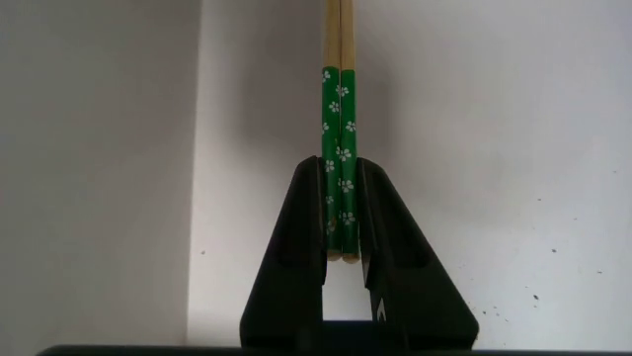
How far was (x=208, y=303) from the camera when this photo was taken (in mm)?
214
